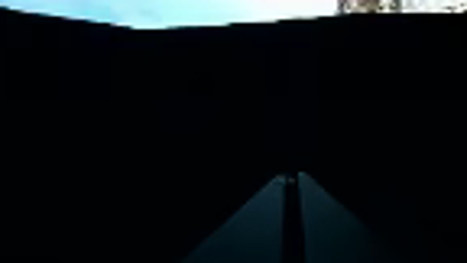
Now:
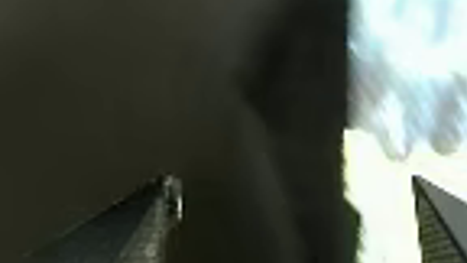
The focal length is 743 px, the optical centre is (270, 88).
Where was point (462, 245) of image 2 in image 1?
on the gripper
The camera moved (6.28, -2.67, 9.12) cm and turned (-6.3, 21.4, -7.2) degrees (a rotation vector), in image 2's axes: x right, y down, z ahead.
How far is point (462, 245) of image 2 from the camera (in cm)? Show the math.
Same point in image 1: it moves with the camera, so can't triangulate
Depth: about 15.6 cm
